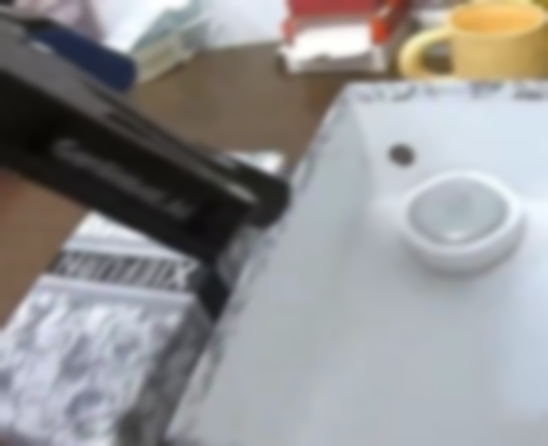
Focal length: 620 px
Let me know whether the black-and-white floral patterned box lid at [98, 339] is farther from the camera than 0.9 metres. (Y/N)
N.
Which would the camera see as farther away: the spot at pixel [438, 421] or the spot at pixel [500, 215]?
The spot at pixel [500, 215].
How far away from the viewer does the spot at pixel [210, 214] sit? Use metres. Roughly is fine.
About 0.14 metres.
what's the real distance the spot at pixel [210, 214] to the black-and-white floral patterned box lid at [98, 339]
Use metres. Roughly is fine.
About 0.30 metres.
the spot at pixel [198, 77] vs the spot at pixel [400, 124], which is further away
The spot at pixel [198, 77].
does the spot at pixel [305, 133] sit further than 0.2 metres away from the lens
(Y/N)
Y.
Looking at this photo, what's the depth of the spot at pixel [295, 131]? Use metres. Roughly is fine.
About 0.61 metres.
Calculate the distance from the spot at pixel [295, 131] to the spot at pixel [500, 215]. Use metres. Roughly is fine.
About 0.26 metres.
